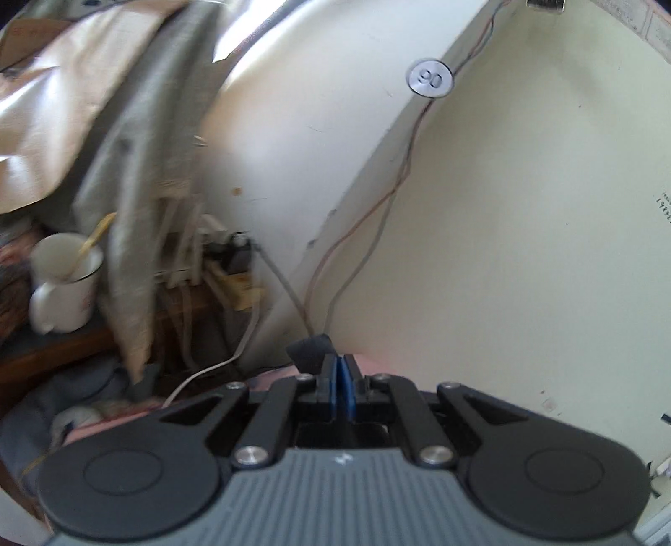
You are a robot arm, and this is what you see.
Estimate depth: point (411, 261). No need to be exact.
0.67 meters
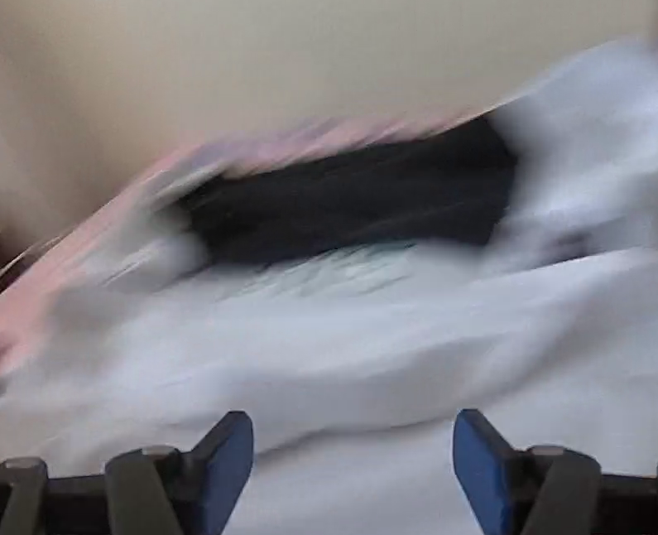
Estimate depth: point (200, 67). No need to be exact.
0.62 meters
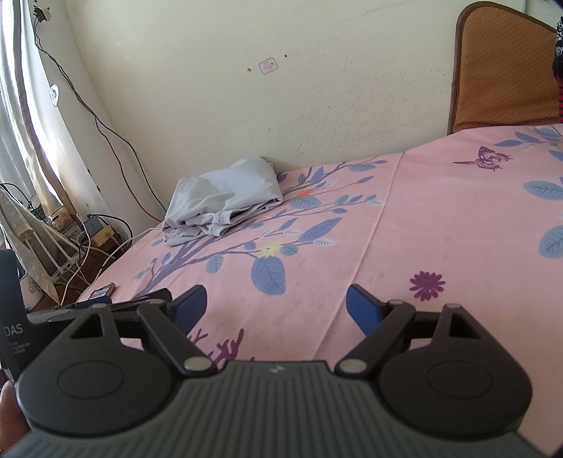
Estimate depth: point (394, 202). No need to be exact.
0.25 meters
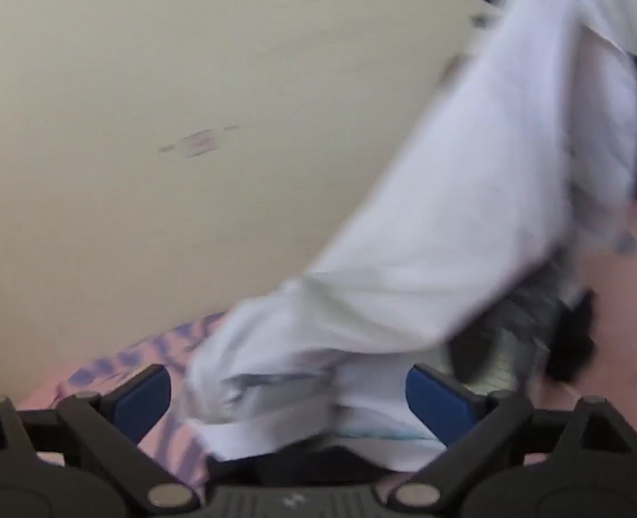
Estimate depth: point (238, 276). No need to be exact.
0.55 meters
